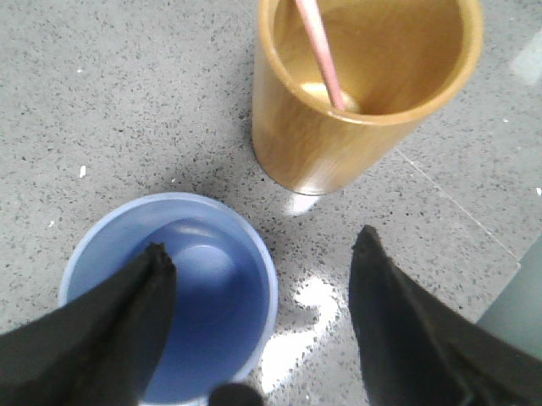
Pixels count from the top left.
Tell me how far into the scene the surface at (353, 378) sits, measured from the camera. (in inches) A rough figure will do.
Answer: 10 inches.
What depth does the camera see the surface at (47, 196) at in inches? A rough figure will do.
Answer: 10 inches.
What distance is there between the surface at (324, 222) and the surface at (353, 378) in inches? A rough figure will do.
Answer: 4 inches.
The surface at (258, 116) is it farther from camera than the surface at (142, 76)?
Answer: No.
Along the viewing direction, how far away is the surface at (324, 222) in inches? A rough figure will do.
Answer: 10 inches.
